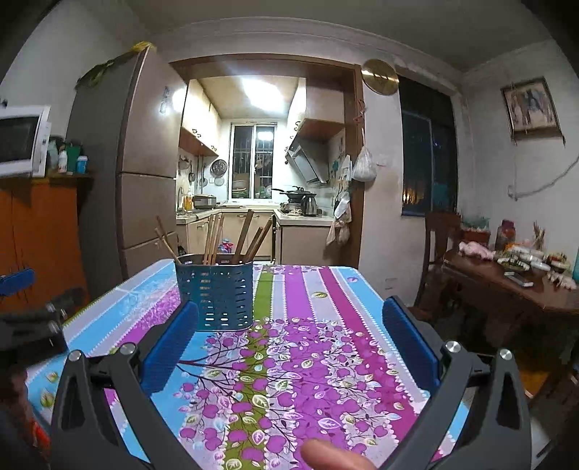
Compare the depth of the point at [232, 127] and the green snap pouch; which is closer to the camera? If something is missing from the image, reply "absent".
absent
